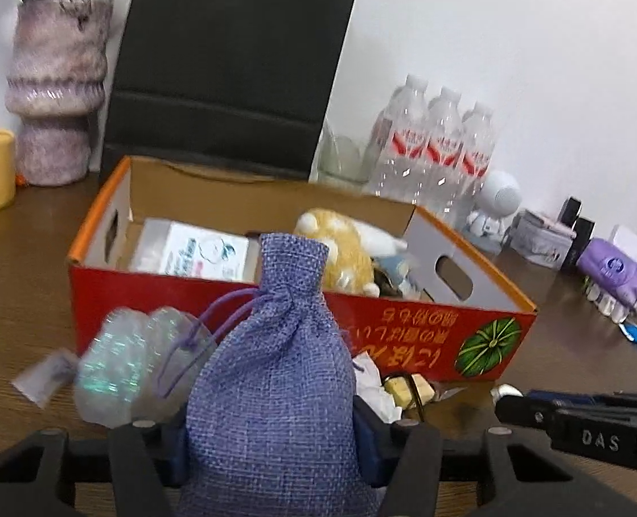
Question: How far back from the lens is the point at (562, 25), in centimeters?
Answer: 59.8 centimeters.

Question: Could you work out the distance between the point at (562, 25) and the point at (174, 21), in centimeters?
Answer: 65.4 centimeters.

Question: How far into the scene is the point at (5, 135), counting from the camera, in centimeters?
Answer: 38.6 centimeters.

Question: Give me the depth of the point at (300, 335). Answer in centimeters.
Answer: 13.1 centimeters.

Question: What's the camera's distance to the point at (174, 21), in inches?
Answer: 16.1 inches.

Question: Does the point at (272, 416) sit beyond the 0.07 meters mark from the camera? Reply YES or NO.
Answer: YES.

